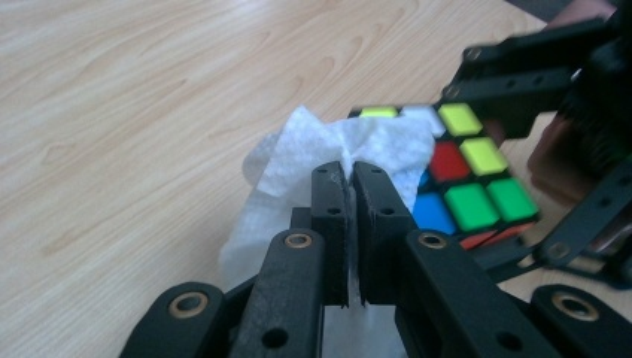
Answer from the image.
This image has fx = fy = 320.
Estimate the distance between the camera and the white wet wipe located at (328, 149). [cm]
10.5 centimetres
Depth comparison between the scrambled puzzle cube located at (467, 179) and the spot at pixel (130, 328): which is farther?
the spot at pixel (130, 328)
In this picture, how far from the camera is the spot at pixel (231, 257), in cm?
13.2 centimetres
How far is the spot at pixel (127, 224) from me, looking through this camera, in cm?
19.1 centimetres
